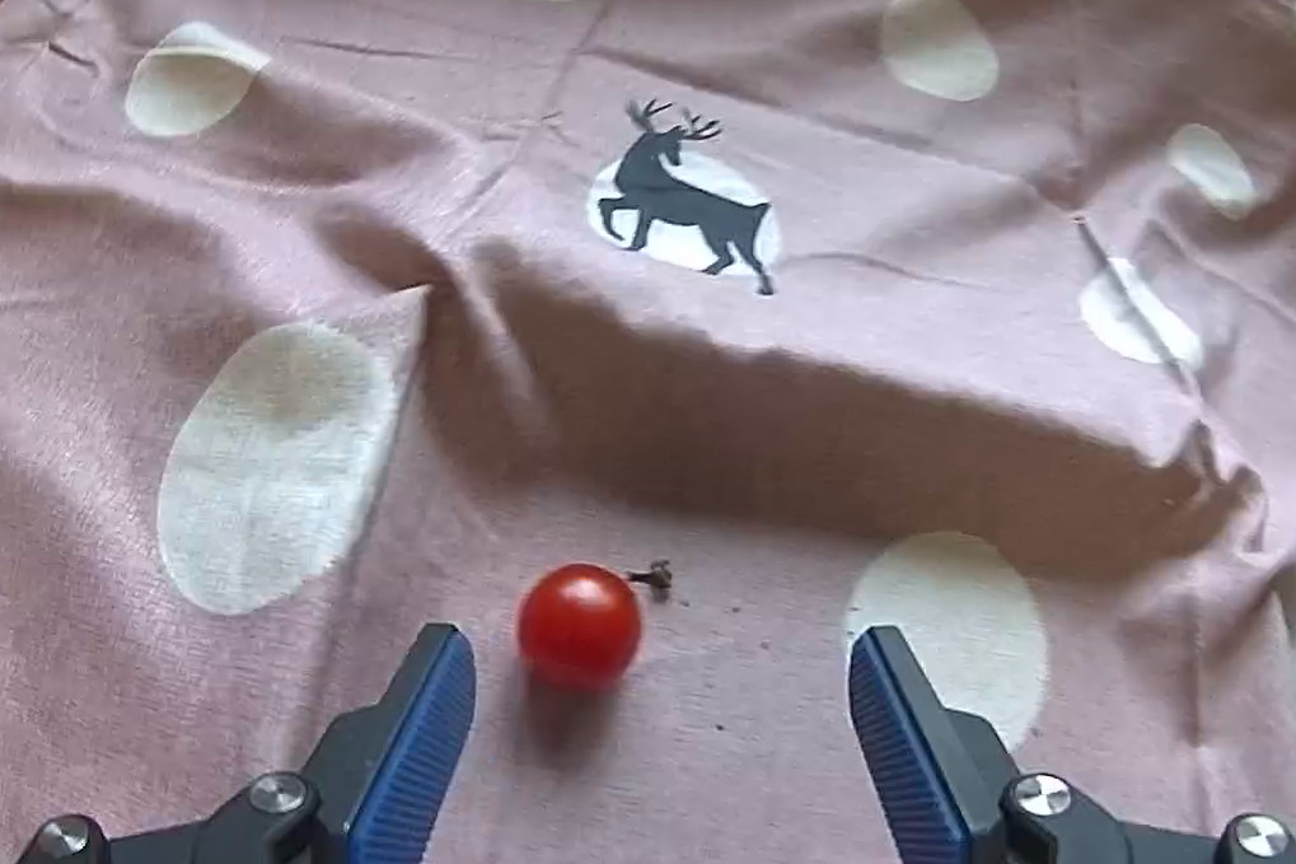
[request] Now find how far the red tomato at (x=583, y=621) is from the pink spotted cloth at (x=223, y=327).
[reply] 0.115m.
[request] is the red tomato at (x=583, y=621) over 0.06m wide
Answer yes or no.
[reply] No.
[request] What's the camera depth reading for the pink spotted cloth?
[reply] 0.169m.
